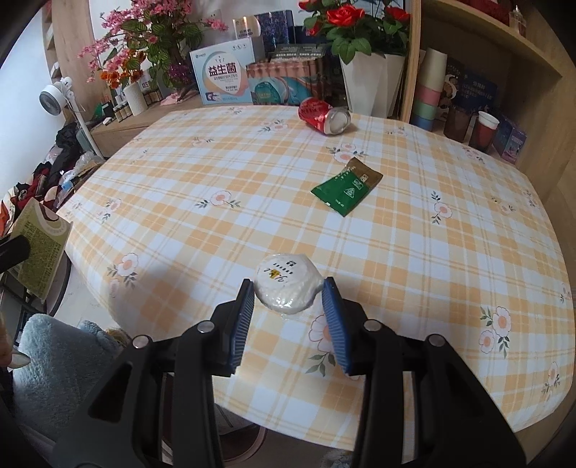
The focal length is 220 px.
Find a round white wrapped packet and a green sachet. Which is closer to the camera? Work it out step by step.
Round white wrapped packet: at (286, 283), depth ≈ 11.9 cm
Green sachet: at (346, 187), depth ≈ 27.9 cm
Depths: 11.9 < 27.9
Answer: round white wrapped packet
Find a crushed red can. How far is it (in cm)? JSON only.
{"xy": [324, 115], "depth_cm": 35.7}
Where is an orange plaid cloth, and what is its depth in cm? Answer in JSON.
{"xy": [414, 252], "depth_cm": 22.5}
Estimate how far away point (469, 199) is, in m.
0.27
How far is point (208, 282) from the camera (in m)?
0.22
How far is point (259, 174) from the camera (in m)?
0.33
